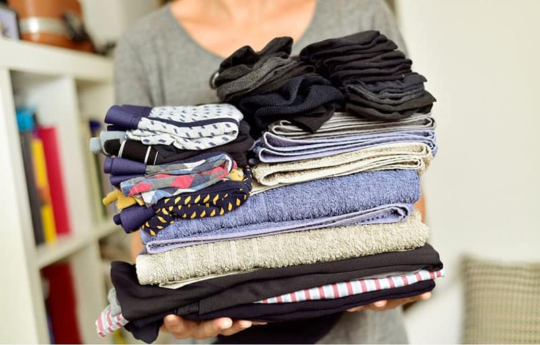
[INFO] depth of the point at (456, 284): 110cm
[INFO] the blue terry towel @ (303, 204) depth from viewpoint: 74cm
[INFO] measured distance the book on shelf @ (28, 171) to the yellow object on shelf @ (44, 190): 7cm
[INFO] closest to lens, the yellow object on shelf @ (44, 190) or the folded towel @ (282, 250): the folded towel
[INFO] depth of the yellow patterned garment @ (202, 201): 72cm
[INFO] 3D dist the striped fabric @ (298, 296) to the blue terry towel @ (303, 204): 11cm
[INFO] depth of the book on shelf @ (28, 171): 119cm
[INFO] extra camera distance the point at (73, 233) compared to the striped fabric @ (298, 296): 60cm
